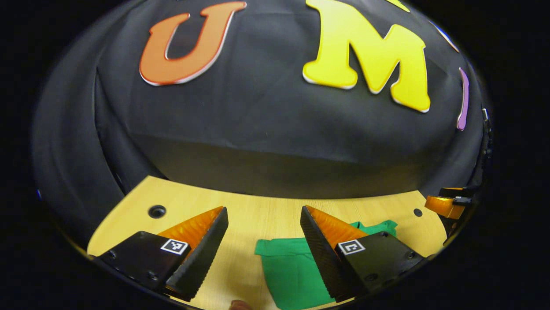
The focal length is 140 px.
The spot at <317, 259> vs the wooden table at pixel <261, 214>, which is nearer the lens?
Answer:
spot at <317, 259>
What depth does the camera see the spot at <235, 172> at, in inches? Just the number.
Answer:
11.6
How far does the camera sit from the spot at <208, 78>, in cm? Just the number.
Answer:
18.5
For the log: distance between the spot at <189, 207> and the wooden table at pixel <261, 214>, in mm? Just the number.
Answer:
199
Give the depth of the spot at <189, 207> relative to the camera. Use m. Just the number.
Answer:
0.308
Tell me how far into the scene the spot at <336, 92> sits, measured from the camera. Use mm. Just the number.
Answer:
189
